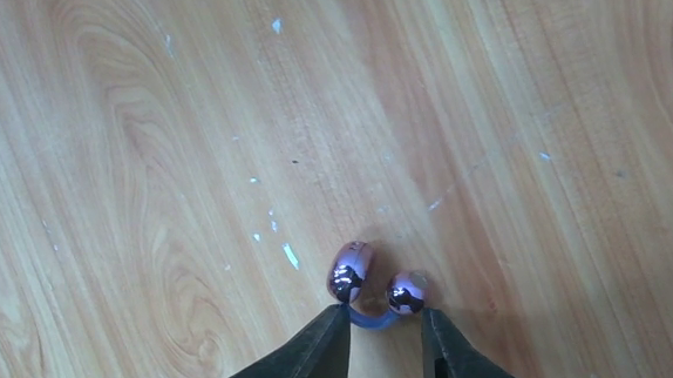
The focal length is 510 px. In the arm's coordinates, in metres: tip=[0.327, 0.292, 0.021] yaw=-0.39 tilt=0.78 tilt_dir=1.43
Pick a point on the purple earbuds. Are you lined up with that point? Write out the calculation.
Purple earbuds: at (349, 275)
Where the gripper would land if lowered straight down: (390, 316)
Error right in the image ≈ -0.009 m
Error up in the image ≈ 0.014 m
Image right, in the arm's axes = (cos(yaw), sin(yaw)) = (cos(-0.39), sin(-0.39)) = (0.925, -0.380)
Image up, in the arm's axes = (-sin(yaw), cos(yaw)) = (0.380, 0.925)
Move = error right * image right + error up * image up = -0.009 * (0.925, -0.380) + 0.014 * (0.380, 0.925) = (-0.003, 0.016) m
Goal = tip + move = (0.327, 0.292) + (-0.003, 0.016) = (0.324, 0.308) m
Length of the move = sqrt((-0.003)^2 + 0.016^2) = 0.016 m
Lined up (within 0.02 m)? 0.016 < 0.02, so yes
